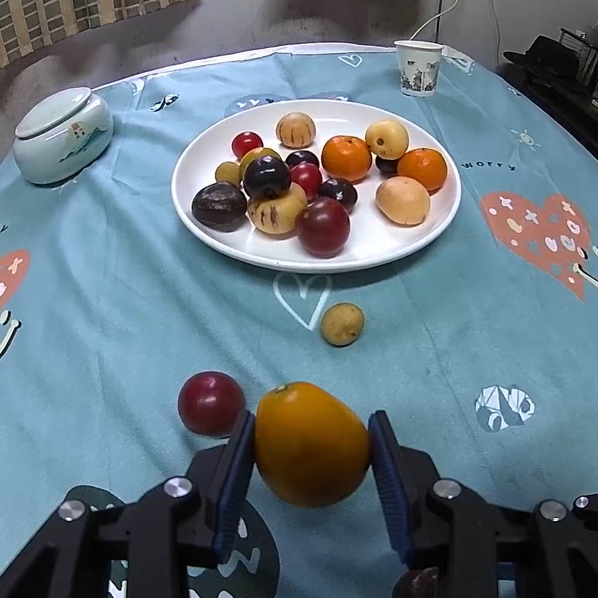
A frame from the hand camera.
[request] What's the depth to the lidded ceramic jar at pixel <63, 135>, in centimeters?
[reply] 29.0 centimeters
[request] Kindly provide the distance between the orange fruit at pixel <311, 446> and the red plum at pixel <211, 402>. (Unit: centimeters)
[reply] 10.1 centimeters
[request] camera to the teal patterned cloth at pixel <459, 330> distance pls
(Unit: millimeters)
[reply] 246 millimeters
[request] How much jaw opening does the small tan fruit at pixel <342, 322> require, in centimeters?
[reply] 2.7 centimeters
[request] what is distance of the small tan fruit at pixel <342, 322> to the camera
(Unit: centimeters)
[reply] 22.6 centimeters
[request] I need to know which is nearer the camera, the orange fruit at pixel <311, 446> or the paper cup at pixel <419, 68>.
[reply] The orange fruit
